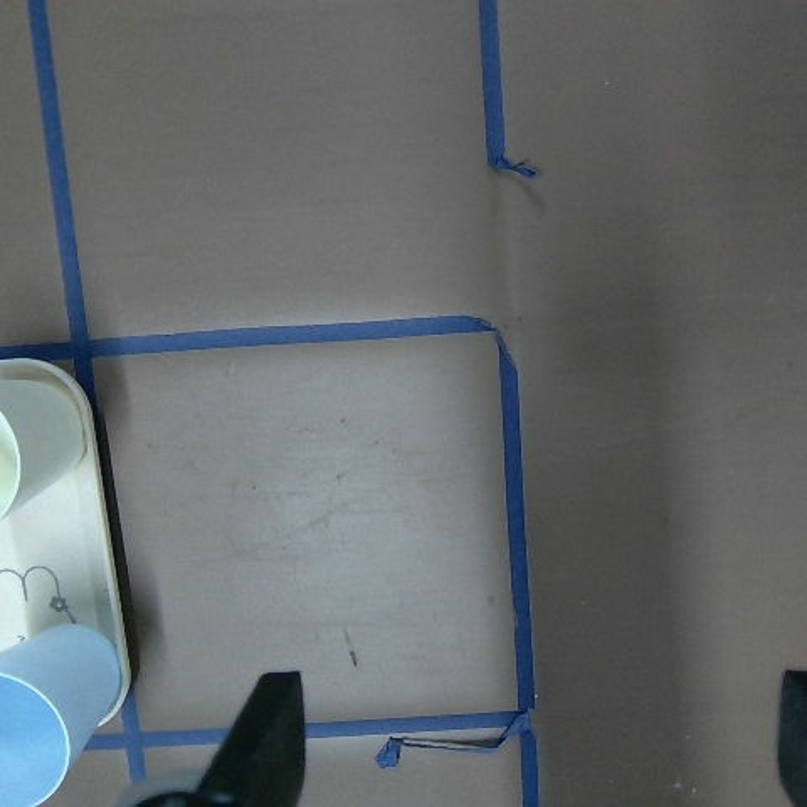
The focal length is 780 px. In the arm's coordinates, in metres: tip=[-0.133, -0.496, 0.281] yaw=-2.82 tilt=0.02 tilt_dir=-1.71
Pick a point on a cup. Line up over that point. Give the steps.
Cup: pixel (15, 432)
Going straight down, the gripper lands at: (509, 457)
Offset right in the picture ≈ -0.235 m
Offset up in the picture ≈ 0.031 m
Picture right, in the arm's axes = (cos(yaw), sin(yaw)) = (cos(-2.82), sin(-2.82)) = (-0.949, -0.316)
Picture up, in the arm's axes = (-sin(yaw), cos(yaw)) = (0.316, -0.949)
Move = offset right × picture right + offset up × picture up = -0.235 × (-0.949, -0.316) + 0.031 × (0.316, -0.949) = (0.233, 0.045) m
Target = tip + move = (-0.133, -0.496) + (0.233, 0.045) = (0.100, -0.451) m
Length of the move = √(0.233² + 0.045²) = 0.237 m
Lined up before moving (within 0.02 m)? 0.237 ≥ 0.02, so no
